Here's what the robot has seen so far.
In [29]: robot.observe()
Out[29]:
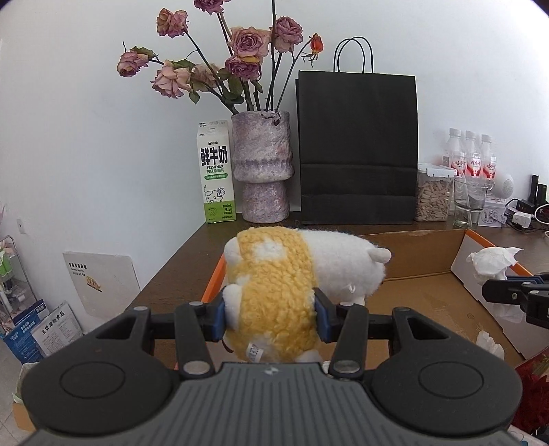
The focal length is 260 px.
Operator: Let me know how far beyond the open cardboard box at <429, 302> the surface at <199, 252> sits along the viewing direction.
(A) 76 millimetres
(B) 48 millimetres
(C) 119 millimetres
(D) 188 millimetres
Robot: (D) 188 millimetres
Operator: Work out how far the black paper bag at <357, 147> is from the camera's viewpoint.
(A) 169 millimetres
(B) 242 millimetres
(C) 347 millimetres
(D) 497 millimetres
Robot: (D) 497 millimetres
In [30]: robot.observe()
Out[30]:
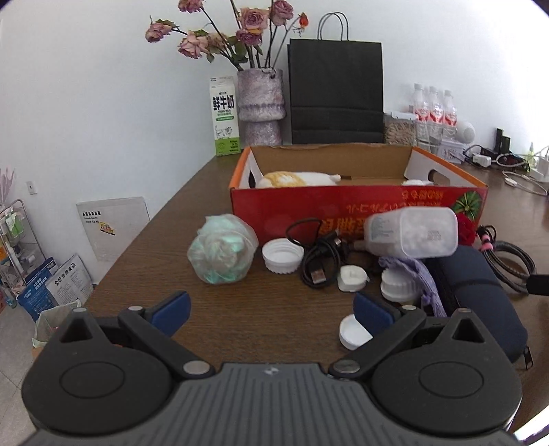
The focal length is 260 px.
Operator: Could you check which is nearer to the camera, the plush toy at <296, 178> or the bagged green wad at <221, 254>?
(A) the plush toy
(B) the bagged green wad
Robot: (B) the bagged green wad
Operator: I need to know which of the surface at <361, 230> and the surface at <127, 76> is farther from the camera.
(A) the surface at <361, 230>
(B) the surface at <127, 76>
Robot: (B) the surface at <127, 76>
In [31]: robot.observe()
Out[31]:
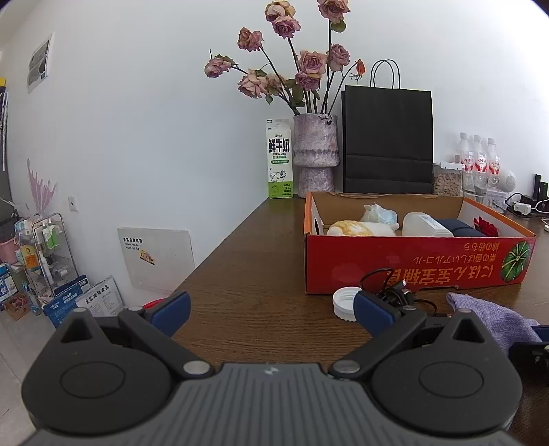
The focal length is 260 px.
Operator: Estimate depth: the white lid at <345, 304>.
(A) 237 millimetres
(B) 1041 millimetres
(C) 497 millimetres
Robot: (A) 237 millimetres
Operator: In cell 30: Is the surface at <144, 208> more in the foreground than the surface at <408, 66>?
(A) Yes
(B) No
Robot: (B) No
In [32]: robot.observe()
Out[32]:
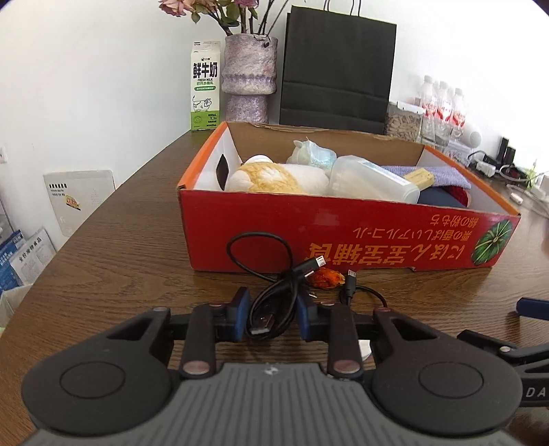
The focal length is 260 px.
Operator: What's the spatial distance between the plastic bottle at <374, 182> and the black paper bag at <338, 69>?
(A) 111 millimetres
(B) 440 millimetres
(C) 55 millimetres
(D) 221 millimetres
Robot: (B) 440 millimetres
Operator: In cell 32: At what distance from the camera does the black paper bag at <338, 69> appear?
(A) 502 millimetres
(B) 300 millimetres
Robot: (A) 502 millimetres
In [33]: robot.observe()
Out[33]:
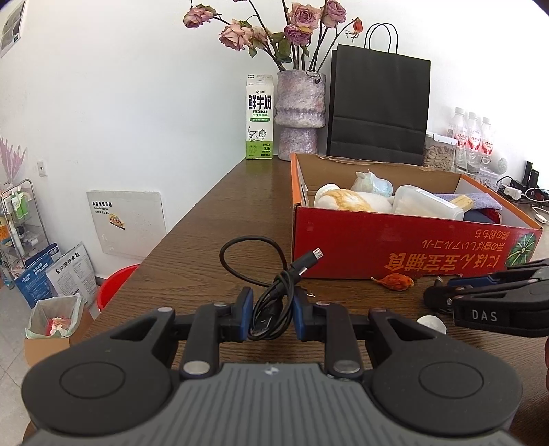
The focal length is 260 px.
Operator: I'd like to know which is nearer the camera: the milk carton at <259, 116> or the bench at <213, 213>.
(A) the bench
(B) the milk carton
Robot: (A) the bench
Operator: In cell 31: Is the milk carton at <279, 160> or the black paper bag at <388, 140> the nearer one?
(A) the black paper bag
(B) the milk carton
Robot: (A) the black paper bag
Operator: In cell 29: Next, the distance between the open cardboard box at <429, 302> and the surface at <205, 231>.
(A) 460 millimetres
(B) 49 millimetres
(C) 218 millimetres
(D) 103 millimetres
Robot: (A) 460 millimetres
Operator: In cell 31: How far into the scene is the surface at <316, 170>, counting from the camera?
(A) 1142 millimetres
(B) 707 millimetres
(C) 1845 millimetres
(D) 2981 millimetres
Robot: (B) 707 millimetres
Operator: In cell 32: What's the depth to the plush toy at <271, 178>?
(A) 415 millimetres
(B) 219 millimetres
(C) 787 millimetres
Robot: (B) 219 millimetres
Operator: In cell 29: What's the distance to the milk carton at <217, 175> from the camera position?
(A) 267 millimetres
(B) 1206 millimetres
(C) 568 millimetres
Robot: (C) 568 millimetres
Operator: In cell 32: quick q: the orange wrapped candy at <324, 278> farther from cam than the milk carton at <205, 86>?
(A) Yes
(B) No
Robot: (B) No
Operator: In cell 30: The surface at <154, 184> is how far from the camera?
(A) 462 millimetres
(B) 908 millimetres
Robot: (B) 908 millimetres
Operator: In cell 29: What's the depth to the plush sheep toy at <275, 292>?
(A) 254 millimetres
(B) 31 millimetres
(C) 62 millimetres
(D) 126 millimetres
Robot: (D) 126 millimetres
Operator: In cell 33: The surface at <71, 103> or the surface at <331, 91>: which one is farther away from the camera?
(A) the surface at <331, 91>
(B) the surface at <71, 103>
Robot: (B) the surface at <71, 103>
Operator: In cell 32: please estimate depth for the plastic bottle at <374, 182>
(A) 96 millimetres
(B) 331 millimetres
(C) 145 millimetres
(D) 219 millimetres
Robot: (D) 219 millimetres
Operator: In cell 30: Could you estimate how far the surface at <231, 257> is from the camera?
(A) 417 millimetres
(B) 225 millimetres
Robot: (B) 225 millimetres
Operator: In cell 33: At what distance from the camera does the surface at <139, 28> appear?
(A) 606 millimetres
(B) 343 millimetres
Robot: (A) 606 millimetres
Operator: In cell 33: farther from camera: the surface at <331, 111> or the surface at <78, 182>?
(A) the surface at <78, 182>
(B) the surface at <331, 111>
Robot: (A) the surface at <78, 182>
